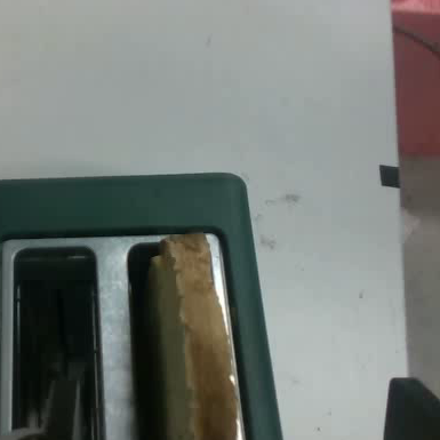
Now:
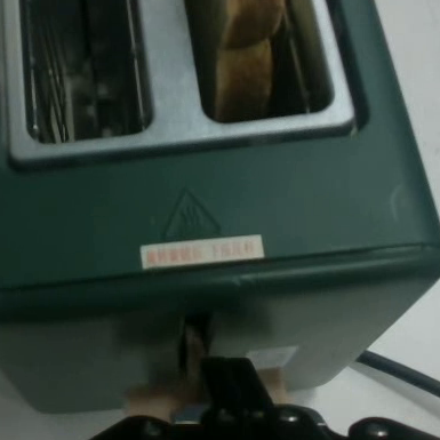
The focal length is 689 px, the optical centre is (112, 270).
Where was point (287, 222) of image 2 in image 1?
out of view
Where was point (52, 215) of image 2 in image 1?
out of view
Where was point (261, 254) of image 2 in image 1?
out of view
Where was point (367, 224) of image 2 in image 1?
out of view
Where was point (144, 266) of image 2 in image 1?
out of view
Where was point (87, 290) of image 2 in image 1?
out of view
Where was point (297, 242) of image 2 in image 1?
out of view
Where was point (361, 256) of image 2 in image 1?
out of view
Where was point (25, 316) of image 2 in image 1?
out of view
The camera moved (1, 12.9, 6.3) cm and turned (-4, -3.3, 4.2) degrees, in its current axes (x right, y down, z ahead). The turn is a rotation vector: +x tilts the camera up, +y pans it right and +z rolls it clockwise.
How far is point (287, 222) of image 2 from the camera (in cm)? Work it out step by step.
Match in image 1: out of view, so can't triangulate
Estimated depth ≈ 17.6 cm
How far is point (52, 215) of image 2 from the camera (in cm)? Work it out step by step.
Match in image 1: out of view, so can't triangulate
Estimated depth ≈ 18.1 cm
